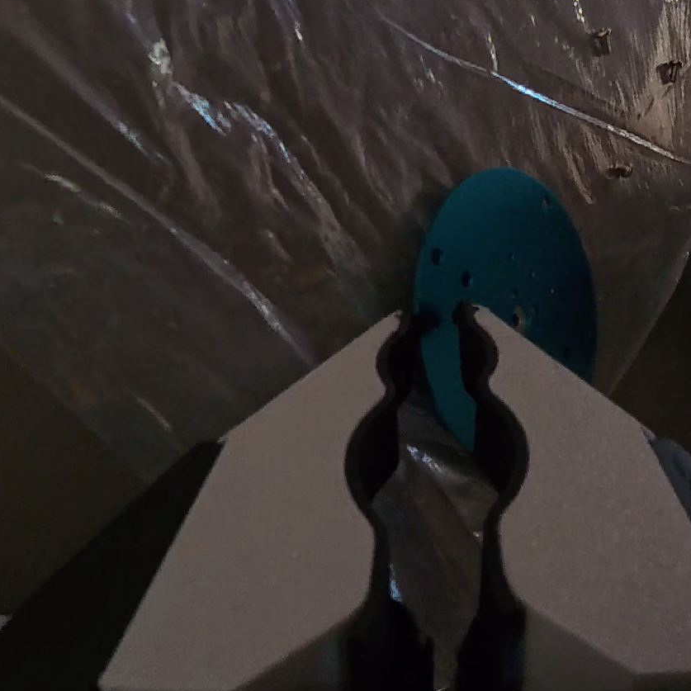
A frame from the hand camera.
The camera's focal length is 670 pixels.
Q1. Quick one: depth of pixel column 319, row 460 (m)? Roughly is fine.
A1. Estimated at 0.09 metres.

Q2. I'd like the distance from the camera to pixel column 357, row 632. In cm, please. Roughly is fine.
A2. Roughly 7 centimetres from the viewpoint.

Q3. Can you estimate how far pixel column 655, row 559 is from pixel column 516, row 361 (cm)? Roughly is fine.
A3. I get 5 centimetres.

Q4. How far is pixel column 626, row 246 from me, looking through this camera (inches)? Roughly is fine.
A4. Its depth is about 9 inches.

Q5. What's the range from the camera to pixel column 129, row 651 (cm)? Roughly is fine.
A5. Maybe 7 centimetres.

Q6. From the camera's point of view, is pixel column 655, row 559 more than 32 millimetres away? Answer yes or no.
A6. yes

